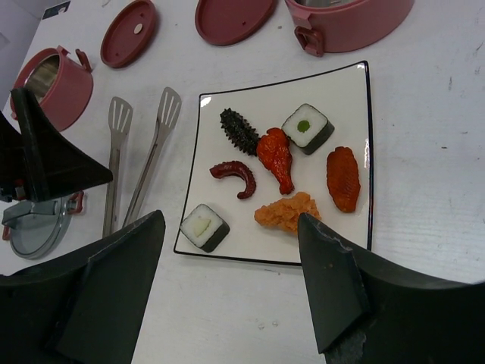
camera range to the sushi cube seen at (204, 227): 32.4 cm.
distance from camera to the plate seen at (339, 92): 34.1 cm.
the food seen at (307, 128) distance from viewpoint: 31.4 cm.
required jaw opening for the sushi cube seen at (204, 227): 4.7 cm.
